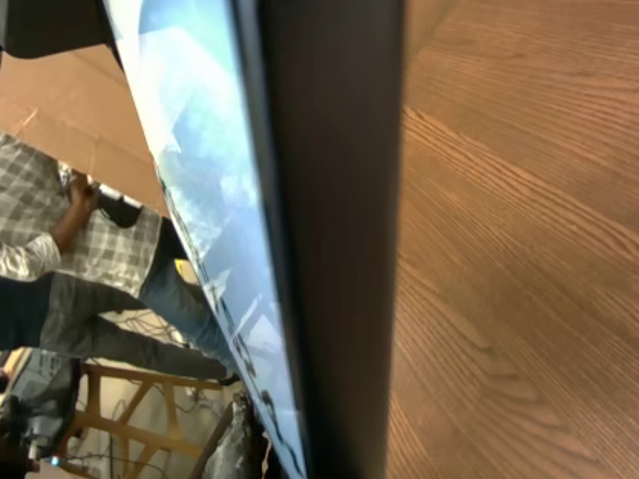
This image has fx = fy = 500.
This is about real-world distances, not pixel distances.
Q1. Please determine how far apart point (157, 400) and point (412, 140) are.
A1. It comes to 1.992 metres.

Q2. Please determine how far apart point (393, 453) and point (431, 199) are.
A2. It comes to 0.315 metres.

Q3. Please determine how far apart point (622, 236) and point (604, 461) are.
A3. It comes to 0.192 metres.

Q4. What's the z-distance of point (622, 236) from the camera?
A4. Close to 0.463 metres.

Q5. Taking point (393, 453) as the closer one, how much farther is point (412, 140)?
A5. Point (412, 140) is 0.204 metres farther back.

Q6. What is the distance between the camera and point (560, 383)?
A6. It's roughly 0.447 metres from the lens.

Q7. Tell me: point (431, 199) or point (604, 461), which is nearer the camera?
A7. It looks like point (604, 461) is nearer.

